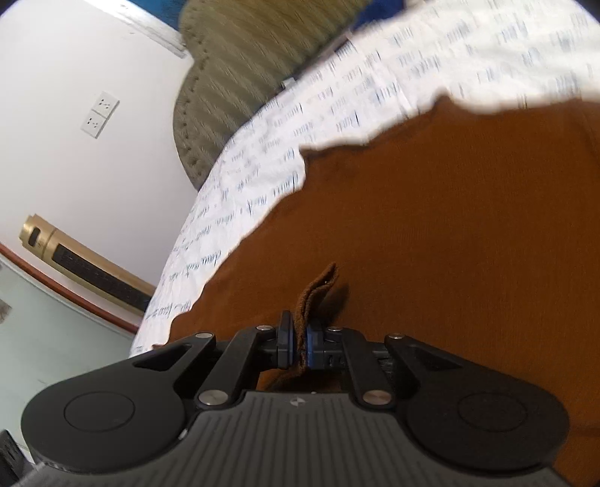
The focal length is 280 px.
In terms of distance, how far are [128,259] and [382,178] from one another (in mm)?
1149

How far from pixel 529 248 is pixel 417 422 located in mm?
112

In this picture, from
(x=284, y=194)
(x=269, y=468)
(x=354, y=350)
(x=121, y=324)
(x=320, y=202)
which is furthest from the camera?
(x=121, y=324)

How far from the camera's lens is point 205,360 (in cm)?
7.9

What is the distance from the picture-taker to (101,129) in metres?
0.82

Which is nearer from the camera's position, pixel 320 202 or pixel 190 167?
pixel 320 202

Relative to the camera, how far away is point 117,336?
1.04m

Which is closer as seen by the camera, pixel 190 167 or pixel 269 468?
pixel 269 468

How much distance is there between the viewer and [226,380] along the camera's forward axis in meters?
0.06

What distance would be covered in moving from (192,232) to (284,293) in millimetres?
353

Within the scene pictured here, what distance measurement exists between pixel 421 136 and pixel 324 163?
3.96 inches

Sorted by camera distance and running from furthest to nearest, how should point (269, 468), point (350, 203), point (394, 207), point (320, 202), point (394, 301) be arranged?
point (320, 202) > point (350, 203) > point (394, 207) > point (394, 301) > point (269, 468)

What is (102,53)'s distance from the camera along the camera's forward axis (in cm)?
69.2

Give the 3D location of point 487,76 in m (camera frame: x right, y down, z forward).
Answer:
(0.179, -0.163, 0.177)

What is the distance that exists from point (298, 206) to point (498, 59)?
0.27 m

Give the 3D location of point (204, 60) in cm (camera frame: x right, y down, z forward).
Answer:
(-34.4, -71.7, 83.2)

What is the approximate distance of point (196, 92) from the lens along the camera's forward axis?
0.88 metres

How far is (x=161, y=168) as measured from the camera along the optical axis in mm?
975

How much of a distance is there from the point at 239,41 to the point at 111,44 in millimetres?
537

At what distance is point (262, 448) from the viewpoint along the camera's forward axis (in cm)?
4.2

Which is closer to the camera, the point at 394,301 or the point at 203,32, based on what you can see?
the point at 394,301

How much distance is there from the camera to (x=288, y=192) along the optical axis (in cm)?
32.1

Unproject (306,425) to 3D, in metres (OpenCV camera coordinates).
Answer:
(0.002, 0.035, 0.049)
